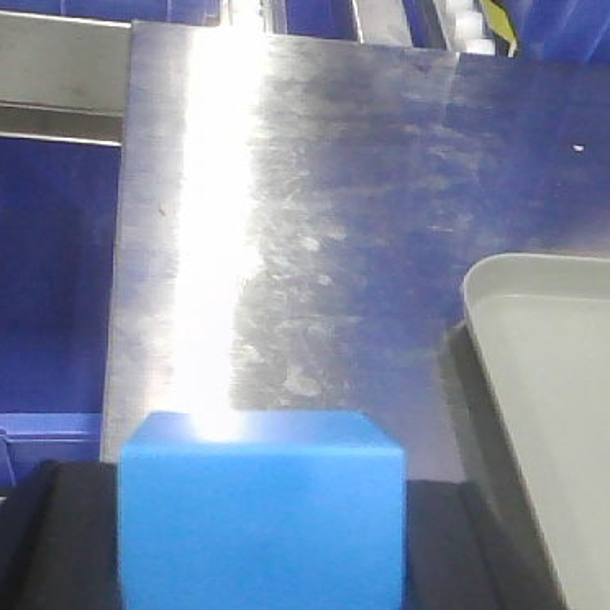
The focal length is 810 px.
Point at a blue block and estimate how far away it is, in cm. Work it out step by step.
Pixel: (264, 517)
Edge pixels: (122, 571), (402, 571)
Apparent size = 402 − 122 = 280 px
Actual size ≈ 3.3 cm
Distance from the camera = focal length × actual size ÷ apparent size = 810 × 3.3 ÷ 280 = 9.5 cm
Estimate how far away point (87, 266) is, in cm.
114.4
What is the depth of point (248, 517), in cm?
9.3
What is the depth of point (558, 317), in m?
0.357
